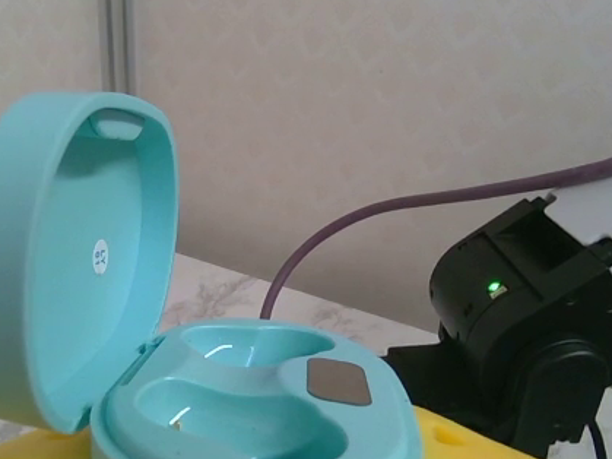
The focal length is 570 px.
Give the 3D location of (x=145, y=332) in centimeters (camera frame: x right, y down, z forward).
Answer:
(-2.7, 1.7, 9.3)

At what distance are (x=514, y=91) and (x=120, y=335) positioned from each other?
625mm

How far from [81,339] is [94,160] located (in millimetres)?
26

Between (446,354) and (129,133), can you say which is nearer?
(129,133)

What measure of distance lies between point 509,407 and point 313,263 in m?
0.588

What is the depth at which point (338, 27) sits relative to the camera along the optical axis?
2.242 feet

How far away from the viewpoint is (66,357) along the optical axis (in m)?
0.073

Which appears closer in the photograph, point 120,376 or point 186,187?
point 120,376

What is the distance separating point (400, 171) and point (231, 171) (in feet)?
0.783

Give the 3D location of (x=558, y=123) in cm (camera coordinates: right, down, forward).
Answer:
(26.5, -11.1, 63.4)

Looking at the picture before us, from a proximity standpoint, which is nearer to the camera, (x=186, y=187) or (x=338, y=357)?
(x=338, y=357)

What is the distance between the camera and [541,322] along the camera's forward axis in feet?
0.732

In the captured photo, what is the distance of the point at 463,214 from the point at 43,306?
0.675 meters

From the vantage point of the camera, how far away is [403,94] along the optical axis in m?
0.682

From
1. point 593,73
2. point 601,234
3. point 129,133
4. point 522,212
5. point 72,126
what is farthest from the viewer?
point 593,73

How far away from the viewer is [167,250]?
0.101 m

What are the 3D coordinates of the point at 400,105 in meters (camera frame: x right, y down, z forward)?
(0.109, -0.143, 0.688)

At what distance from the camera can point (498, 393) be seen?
23.6 centimetres

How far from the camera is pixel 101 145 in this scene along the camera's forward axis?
0.263ft

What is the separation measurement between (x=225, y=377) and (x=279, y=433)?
0.011 meters

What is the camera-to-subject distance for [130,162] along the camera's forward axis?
0.091 meters

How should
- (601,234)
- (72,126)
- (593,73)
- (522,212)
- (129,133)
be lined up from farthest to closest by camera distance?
(593,73) → (522,212) → (601,234) → (129,133) → (72,126)

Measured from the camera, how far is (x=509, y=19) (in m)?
0.617
